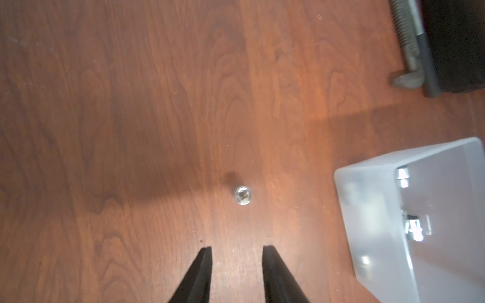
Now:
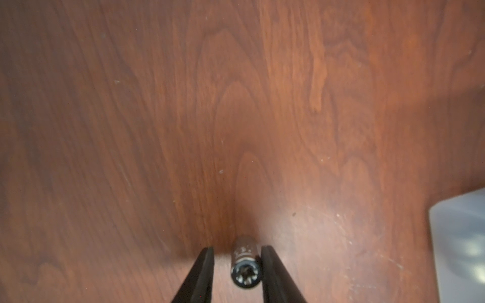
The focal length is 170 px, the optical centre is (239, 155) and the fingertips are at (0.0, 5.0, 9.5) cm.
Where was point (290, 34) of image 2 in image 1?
[264, 81]
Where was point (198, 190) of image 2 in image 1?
[214, 155]
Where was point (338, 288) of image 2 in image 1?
[291, 219]
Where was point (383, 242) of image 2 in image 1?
[313, 191]
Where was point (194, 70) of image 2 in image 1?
[216, 92]
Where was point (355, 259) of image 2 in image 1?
[300, 202]
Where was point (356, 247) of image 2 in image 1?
[300, 194]
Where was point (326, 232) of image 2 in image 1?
[284, 185]
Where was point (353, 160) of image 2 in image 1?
[295, 145]
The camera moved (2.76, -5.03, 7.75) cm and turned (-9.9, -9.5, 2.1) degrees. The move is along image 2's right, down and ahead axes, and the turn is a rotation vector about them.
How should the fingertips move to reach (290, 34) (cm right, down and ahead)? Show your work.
Match in image 1: (264, 81)
Lens distortion: small
Corrected for the turn = (264, 81) rotated by (9.9, 9.5, -2.1) degrees = (294, 37)
Disparity in x = 294 − 290 = 4 px, too small to triangulate
Depth by eye ≈ 9.4 cm
Right of the camera ≈ 2.9 cm
Down from the camera ≈ -6.3 cm
Offset = (right, down, depth) − fingertips = (2.9, -6.3, 9.4) − (0.0, 5.0, 9.5) = (2.9, -11.3, -0.1) cm
Between the fingers? no
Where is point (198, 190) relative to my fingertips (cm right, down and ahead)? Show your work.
Match in image 1: (214, 155)
Lens distortion: small
Corrected for the turn = (214, 155) rotated by (9.9, 9.5, -2.1) degrees = (242, 126)
Disparity in y = 126 − 190 = -64 px
Pixels from centre = 126 − 155 = -29 px
Depth = (focal length × move down − pixels from centre × move ahead) / disparity = (170 × (-5.03) − (-29) × 7.75) / (-64) = (-855.1 − (-224.75)) / (-64) = -630.35 / (-64) = 9.8 cm
Right of the camera = (x − centre x) × depth / focal length = (198 − 239) × 9.8 / 170 = -2.4 cm
Down from the camera = (y − centre y) × depth / focal length = (190 − 155) × 9.8 / 170 = 2.0 cm
Offset = (right, down, depth) − fingertips = (-2.4, 2.0, 9.8) − (0.0, 5.0, 9.5) = (-2.4, -3.0, 0.3) cm
Between the fingers? no
